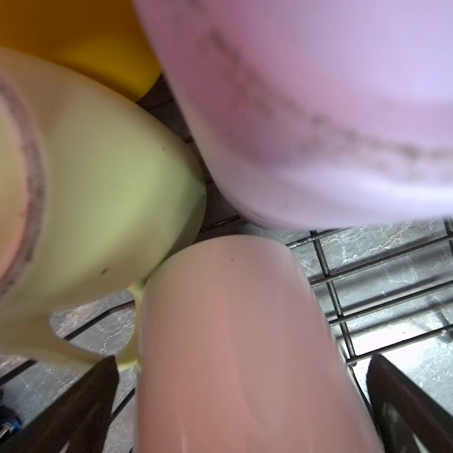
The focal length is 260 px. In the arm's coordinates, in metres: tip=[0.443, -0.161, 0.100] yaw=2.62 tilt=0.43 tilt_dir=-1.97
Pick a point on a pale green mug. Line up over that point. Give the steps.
Pale green mug: at (101, 168)
Spot straight below the gripper: (239, 372)
Gap right in the image ≈ -0.034 m
Gap up in the image ≈ 0.066 m
Image right, in the arm's axes = (cos(yaw), sin(yaw)) = (cos(2.62), sin(2.62)) = (-0.867, 0.498)
Image up, in the arm's axes = (-sin(yaw), cos(yaw)) = (-0.498, -0.867)
Move = gap right × image right + gap up × image up = -0.034 × (-0.867, 0.498) + 0.066 × (-0.498, -0.867) = (-0.003, -0.074) m
Target = tip + move = (0.443, -0.161) + (-0.003, -0.074) = (0.440, -0.235) m
Distance to move = √((-0.003)² + (-0.074)²) = 0.074 m
Lined up before moving (within 0.02 m)? 0.074 ≥ 0.02, so no
